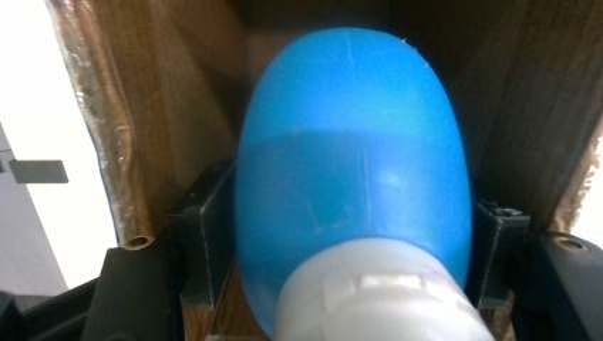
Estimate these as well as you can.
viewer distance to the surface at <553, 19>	7.0 centimetres
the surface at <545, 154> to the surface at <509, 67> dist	2.8 centimetres
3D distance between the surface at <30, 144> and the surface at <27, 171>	2.7 centimetres
